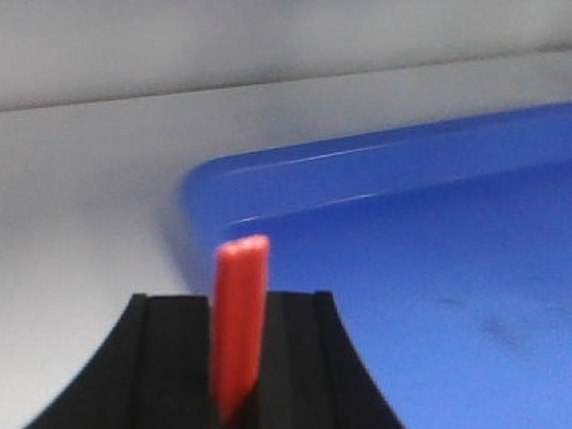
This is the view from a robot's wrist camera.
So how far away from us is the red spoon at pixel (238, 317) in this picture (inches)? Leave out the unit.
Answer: 3.4
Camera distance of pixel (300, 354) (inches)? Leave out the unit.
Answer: 4.0
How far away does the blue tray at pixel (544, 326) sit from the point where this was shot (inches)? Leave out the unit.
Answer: 13.8
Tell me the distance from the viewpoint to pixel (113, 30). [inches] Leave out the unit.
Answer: 18.5
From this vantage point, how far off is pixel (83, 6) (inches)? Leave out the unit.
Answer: 17.9
